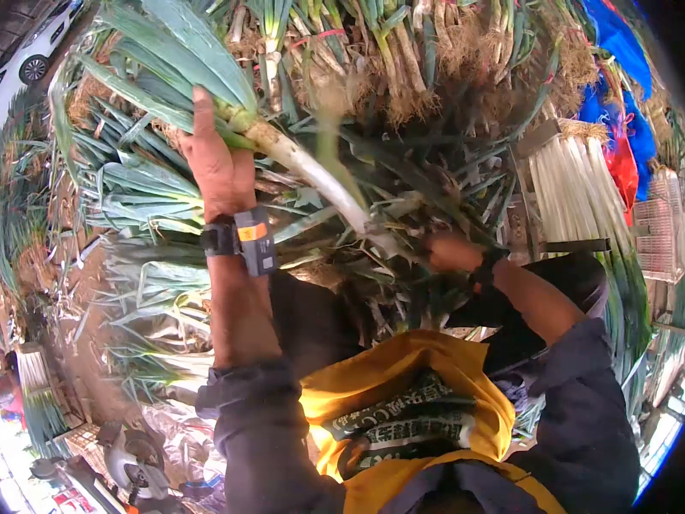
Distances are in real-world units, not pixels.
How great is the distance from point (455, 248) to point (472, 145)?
1.733 feet

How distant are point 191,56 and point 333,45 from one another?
1.586ft

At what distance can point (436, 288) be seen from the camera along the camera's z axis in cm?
64.8

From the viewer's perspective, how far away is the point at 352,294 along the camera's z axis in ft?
2.353

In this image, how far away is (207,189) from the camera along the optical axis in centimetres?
25.2

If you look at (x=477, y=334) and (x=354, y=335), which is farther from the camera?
(x=477, y=334)

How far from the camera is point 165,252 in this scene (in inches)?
26.40

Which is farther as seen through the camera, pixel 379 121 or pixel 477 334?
pixel 477 334

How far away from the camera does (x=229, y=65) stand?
21.7 cm

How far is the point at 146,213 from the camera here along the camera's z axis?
0.587 m

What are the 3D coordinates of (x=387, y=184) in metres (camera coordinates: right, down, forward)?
(0.117, -0.184, 0.658)

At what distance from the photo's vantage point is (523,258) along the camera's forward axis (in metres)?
0.765

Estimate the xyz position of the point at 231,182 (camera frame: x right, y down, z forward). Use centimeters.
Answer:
(-11.8, -8.0, 25.7)

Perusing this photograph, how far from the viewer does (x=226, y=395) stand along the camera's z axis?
0.745 ft

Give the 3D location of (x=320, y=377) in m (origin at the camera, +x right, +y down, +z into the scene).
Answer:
(-0.029, 0.178, 0.363)

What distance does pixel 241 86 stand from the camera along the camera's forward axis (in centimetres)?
24.2

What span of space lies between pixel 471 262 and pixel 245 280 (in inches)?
14.11

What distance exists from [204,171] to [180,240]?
0.533 metres

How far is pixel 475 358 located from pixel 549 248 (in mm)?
391

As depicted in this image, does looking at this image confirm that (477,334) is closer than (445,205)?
No

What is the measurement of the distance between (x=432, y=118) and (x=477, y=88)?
260mm
